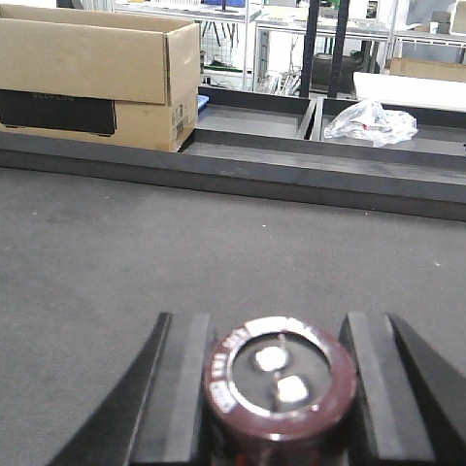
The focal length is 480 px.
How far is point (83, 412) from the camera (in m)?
0.493
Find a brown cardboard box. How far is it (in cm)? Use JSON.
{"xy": [93, 77], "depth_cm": 91.5}
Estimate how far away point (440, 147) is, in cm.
155.2
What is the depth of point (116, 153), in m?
0.952
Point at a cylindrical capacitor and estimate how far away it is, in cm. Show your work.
Location: (281, 376)
Edge pixels: (205, 391), (354, 391)
Span in pixels = 354 − 205 = 149 px
True span ≈ 2.7 cm
Distance from the camera = focal length × true span ÷ span in pixels = 480 × 2.7 ÷ 149 = 8.7 cm
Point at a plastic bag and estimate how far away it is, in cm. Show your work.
Location: (365, 120)
Edge pixels: (336, 116), (417, 130)
Span in pixels = √((417 − 336)² + (130 − 116)²) = 82 px
True span ≈ 27.0 cm
Distance from the camera = focal length × true span ÷ span in pixels = 480 × 27.0 ÷ 82 = 158.0 cm
